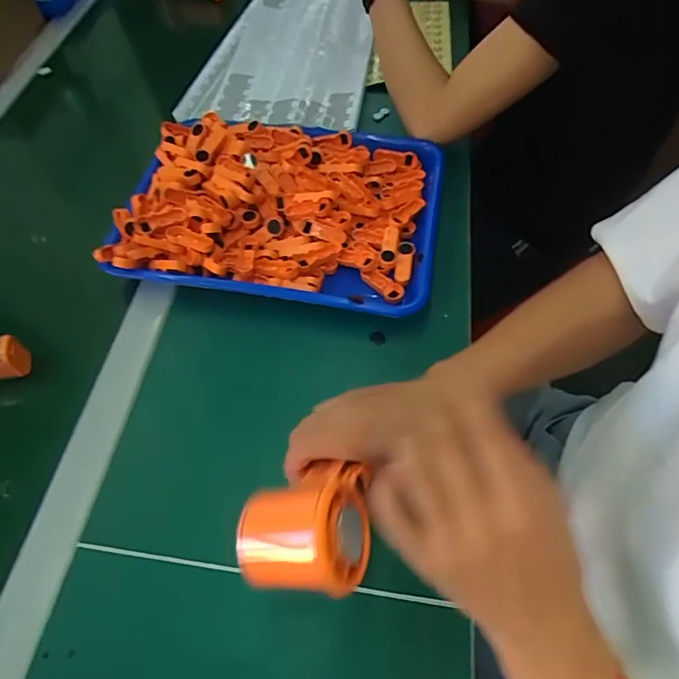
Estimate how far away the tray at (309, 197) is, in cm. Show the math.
Edge pixels: (112, 212), (432, 257)
Real size ≈ 35.0 cm
Size in pixels = sqrt((432 - 112)^2 + (257 - 212)^2) = 323 px
Focal length ≈ 460 px
Depth = focal length * real size / size in pixels = 460 * 35.0 / 323 = 49.8 cm
